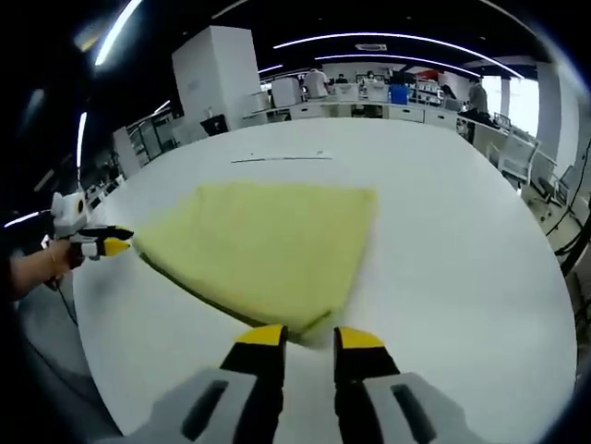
Check whether the distance from the camera to the strip @ <280, 158> exceeds 180 millimetres.
Yes
What's the camera's distance to the surface at <210, 179>?
The surface at <210, 179> sits 422 millimetres from the camera.
camera to the garment @ <263, 240> distance pls
The garment @ <263, 240> lies at roughly 214 millimetres from the camera.
Tell me if the surface at <223, 244> is farther away than the surface at <140, 196>.
No
Can you estimate how far the garment @ <263, 240> is from the strip @ <280, 158>?
The actual distance between the strip @ <280, 158> and the garment @ <263, 240> is close to 292 millimetres.
